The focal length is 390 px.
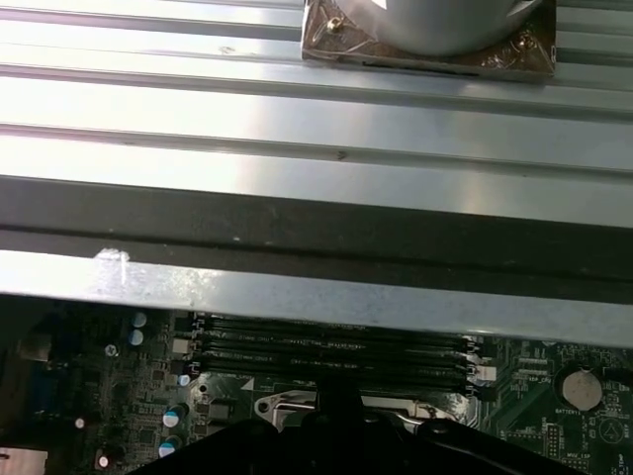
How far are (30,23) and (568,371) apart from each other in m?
0.384

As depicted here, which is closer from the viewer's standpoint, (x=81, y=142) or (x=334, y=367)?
(x=334, y=367)

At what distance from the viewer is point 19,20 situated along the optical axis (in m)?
0.255

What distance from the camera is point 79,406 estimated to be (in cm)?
20.0

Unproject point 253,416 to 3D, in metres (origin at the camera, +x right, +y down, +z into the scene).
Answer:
(-0.031, 0.089, 0.199)

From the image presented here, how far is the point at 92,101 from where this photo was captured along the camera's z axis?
24.8cm

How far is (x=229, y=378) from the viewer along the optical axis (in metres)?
0.202

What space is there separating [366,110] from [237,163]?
0.289 ft

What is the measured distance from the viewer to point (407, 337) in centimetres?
20.3

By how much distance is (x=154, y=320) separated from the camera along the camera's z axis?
0.675 feet

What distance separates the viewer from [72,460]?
192mm

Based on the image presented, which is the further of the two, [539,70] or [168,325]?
[539,70]

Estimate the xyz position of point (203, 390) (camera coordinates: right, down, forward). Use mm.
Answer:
(-57, 76, 200)

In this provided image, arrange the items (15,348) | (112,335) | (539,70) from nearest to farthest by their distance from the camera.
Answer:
(15,348), (112,335), (539,70)

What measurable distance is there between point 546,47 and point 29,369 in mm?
344

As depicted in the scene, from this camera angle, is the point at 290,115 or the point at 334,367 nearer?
the point at 334,367

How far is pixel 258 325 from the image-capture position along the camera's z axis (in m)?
0.199

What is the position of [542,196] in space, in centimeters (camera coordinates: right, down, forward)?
(14.1, -2.8, 24.0)

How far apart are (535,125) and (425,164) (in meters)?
0.076

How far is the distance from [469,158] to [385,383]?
14.5 centimetres

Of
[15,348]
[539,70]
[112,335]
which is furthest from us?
[539,70]

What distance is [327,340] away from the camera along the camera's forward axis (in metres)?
0.203

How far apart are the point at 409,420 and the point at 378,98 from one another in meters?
0.190
